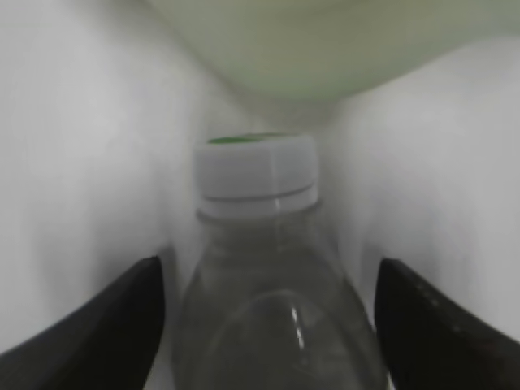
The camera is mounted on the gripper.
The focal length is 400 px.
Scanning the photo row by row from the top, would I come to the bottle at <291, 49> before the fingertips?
yes
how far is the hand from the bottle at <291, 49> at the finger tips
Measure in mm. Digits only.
78
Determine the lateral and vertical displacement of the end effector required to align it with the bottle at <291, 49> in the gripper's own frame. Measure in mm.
right: 7 and up: 69
